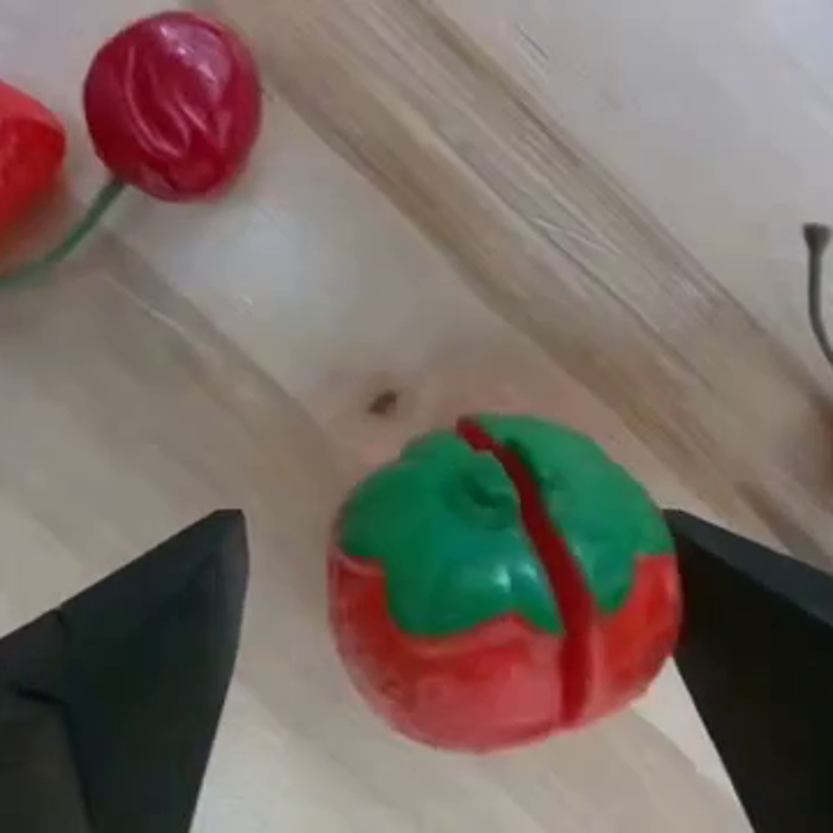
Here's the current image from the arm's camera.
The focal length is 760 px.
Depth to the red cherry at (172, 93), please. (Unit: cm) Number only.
9.0

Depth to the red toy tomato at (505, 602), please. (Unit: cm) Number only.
7.9

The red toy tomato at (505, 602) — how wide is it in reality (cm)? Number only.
4.1

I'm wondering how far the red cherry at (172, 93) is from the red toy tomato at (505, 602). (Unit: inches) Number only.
2.8

